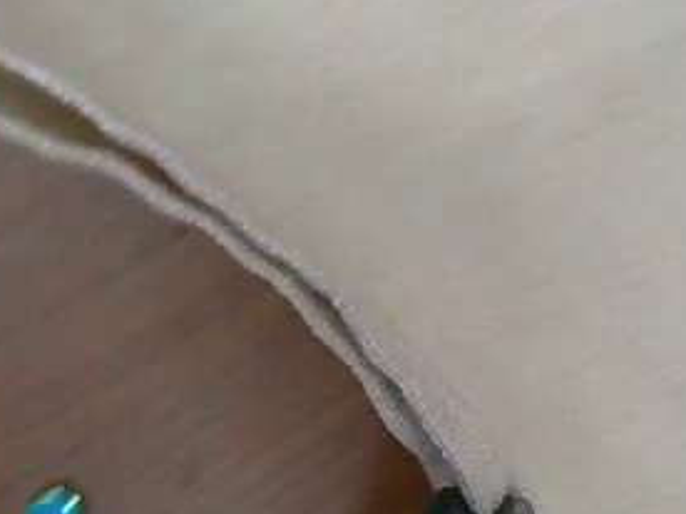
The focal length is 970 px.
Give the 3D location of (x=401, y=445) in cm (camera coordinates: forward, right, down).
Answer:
(21.3, 1.3, 4.2)

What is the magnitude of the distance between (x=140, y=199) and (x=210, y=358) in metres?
0.035

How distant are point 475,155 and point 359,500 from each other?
0.264 feet

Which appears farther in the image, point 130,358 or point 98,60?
point 130,358

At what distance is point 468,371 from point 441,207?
0.036 m

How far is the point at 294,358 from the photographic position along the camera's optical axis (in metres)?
0.209

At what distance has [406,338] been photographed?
0.205 metres

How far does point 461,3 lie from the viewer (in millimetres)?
190

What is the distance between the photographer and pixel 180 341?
0.684 feet

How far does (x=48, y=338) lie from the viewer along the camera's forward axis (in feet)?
0.684

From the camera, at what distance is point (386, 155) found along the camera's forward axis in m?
0.195

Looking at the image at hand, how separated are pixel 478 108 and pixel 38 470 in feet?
0.387

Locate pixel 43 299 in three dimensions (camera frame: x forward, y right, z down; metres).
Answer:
(0.207, -0.058, 0.009)

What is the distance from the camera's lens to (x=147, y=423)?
212mm

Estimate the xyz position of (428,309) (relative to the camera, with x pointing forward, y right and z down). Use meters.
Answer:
(0.204, 0.018, 0.011)

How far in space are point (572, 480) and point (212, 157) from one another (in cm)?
10.3

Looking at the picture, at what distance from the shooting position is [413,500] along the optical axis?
0.215m

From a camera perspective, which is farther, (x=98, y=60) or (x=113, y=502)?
(x=113, y=502)

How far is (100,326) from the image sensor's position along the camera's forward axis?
208 mm
